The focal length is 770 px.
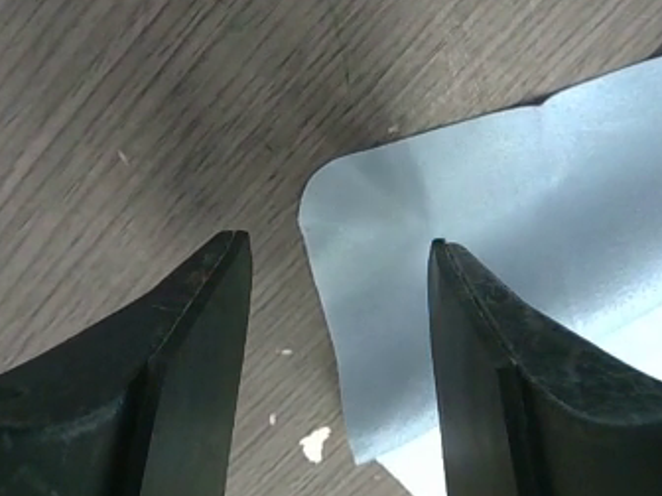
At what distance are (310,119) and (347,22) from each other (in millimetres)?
20

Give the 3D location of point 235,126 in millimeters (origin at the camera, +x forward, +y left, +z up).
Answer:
(150, 19, 24)

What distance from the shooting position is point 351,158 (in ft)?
0.51

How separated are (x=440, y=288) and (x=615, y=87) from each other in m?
0.06

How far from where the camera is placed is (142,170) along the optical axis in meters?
0.15

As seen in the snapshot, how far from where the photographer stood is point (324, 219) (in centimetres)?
16.1

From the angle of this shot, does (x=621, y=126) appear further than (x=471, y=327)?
Yes

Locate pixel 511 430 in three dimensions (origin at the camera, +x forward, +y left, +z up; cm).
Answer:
(7.7, -1.8, -1.8)

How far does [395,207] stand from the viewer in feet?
0.53

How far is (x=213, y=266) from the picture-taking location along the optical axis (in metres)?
0.12

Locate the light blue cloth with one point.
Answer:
(643, 201)

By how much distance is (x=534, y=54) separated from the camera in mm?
147

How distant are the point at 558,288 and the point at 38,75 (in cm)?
11.0

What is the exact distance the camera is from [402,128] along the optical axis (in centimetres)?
15.3

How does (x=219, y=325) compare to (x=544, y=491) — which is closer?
(x=544, y=491)

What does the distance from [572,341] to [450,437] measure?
0.106ft

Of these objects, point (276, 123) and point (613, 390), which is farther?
point (276, 123)

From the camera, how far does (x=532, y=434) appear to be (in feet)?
0.23
